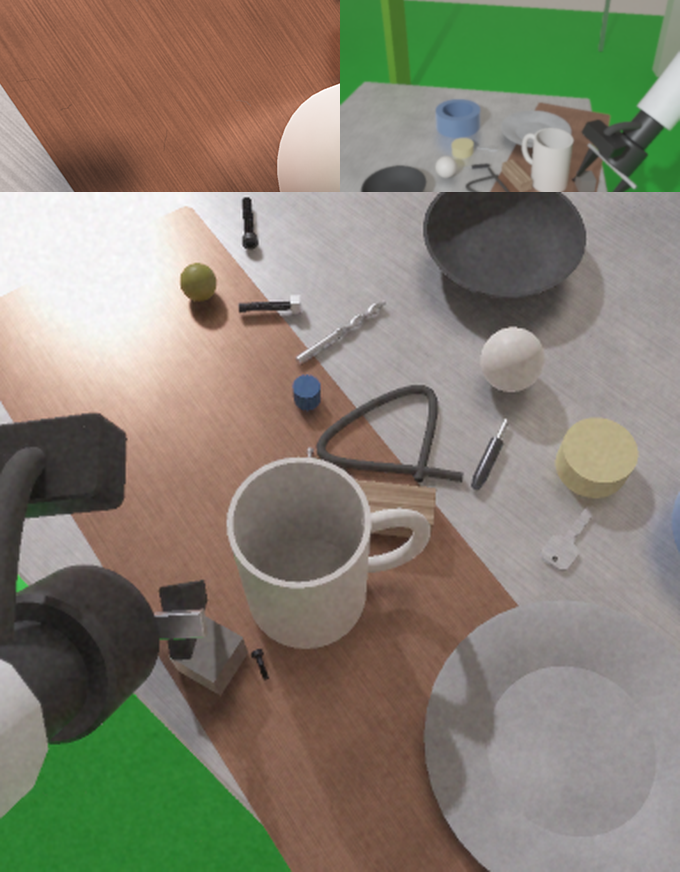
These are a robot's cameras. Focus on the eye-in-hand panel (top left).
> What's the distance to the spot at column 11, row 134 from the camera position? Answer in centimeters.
14.4 centimeters
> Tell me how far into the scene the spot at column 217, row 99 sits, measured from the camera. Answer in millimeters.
159 millimeters
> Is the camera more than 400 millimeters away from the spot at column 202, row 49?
no
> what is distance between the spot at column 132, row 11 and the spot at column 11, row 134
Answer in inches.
2.5 inches
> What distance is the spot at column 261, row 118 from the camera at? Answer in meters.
0.160 meters
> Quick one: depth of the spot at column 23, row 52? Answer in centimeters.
14.9 centimeters
